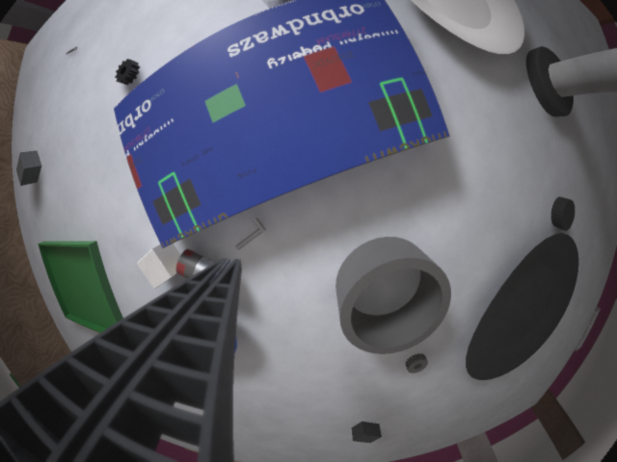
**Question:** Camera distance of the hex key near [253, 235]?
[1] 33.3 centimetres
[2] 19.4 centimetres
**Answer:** [2]

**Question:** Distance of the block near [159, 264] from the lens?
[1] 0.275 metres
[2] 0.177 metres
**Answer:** [2]

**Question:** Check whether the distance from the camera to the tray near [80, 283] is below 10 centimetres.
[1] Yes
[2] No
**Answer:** [2]

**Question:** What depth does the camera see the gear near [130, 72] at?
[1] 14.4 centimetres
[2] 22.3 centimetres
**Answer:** [1]

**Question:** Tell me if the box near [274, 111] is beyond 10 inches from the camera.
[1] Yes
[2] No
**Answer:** [2]

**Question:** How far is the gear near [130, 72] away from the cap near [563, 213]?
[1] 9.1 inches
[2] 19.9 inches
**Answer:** [2]

